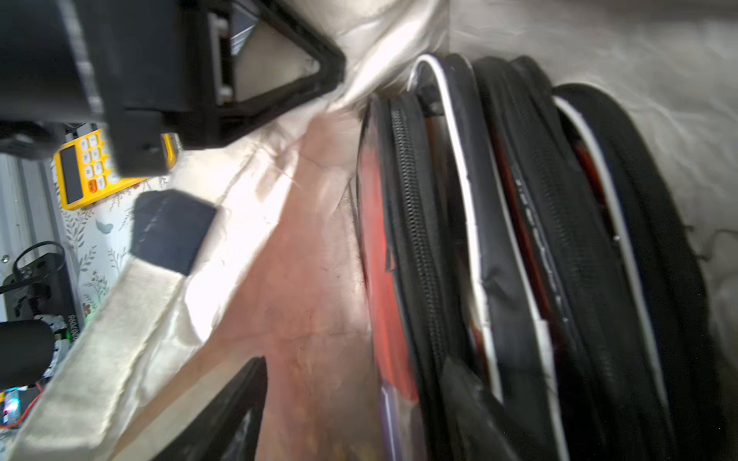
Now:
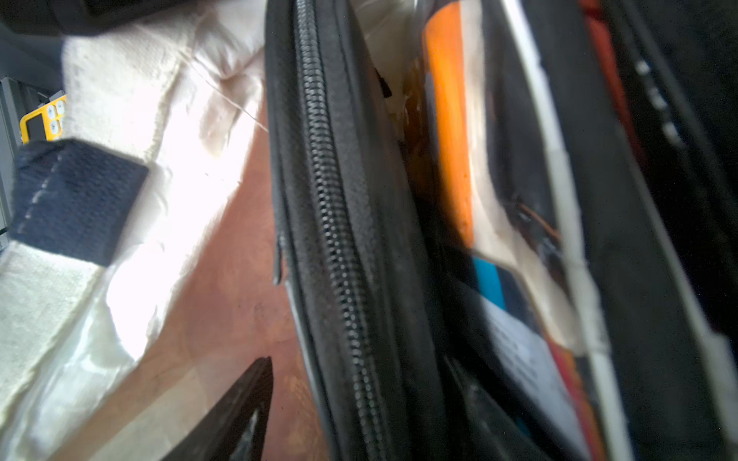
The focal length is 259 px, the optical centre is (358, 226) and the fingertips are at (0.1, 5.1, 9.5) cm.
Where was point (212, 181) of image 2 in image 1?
[258, 219]
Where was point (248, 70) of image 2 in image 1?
[290, 147]
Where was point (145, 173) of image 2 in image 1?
[215, 212]
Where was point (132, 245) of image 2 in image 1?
[202, 262]
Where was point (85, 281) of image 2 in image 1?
[173, 285]
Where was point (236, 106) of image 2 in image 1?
[279, 170]
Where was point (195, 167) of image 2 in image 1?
[248, 210]
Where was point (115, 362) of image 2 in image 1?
[191, 342]
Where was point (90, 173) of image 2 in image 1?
[182, 212]
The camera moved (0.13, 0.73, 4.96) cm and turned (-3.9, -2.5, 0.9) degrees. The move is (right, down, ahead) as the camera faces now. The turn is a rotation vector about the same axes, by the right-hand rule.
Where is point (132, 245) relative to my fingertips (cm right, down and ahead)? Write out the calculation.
Same point in image 1: (202, 262)
Lens distortion: small
Corrected for the turn = (202, 262) rotated by (3.9, 2.5, -0.9) degrees = (218, 246)
Parallax in x = 218 - 132 = 86 px
Pixels from centre = 218 - 358 = -140 px
Depth = (focal length * move right - pixels from centre * move ahead) / parallax = (259 * 0.13 - (-140) * 4.96) / 86 = (33.67 - (-694.4)) / 86 = 728.07 / 86 = 8.5 cm
Right of the camera = (x - centre x) * depth / focal length = (132 - 358) * 8.5 / 259 = -7.4 cm
Down from the camera = (y - centre y) * depth / focal length = (245 - 226) * 8.5 / 259 = 0.6 cm
From the fingertips = (right, down, depth) - fingertips = (-7.4, 0.6, 8.5) - (0.1, 5.1, 9.5) = (-7.5, -4.5, -1.0) cm
Would closing now pinch that exact spot? no
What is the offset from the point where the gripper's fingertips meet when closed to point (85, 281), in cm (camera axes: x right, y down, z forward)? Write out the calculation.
Same point in image 1: (173, 285)
Lens distortion: small
Corrected for the turn = (173, 285) rotated by (3.9, 2.5, -0.9) degrees = (193, 268)
Parallax in x = 193 - 85 = 108 px
Pixels from centre = 193 - 358 = -165 px
Depth = (focal length * move right - pixels from centre * move ahead) / parallax = (259 * 0.13 - (-165) * 4.96) / 108 = (33.67 - (-818.4)) / 108 = 852.07 / 108 = 7.9 cm
Right of the camera = (x - centre x) * depth / focal length = (85 - 358) * 7.9 / 259 = -8.3 cm
Down from the camera = (y - centre y) * depth / focal length = (281 - 226) * 7.9 / 259 = 1.7 cm
From the fingertips = (right, down, depth) - fingertips = (-8.3, 1.7, 7.9) - (0.1, 5.1, 9.5) = (-8.4, -3.4, -1.6) cm
Would closing now pinch that exact spot? no
